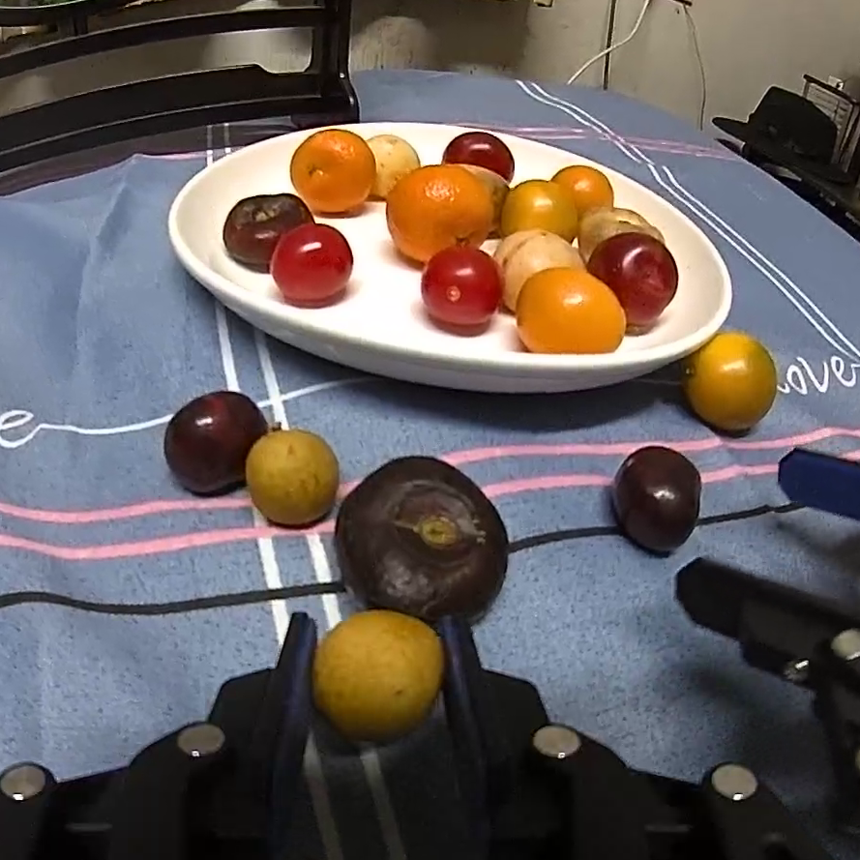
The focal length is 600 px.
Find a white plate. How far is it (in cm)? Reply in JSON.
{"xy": [388, 341], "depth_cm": 16.5}
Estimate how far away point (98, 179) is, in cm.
32.8
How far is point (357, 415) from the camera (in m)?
0.193
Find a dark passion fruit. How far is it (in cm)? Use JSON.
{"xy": [421, 541], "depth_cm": 14.1}
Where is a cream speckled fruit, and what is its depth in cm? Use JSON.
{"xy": [377, 667], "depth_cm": 10.2}
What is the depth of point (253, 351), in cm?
20.9
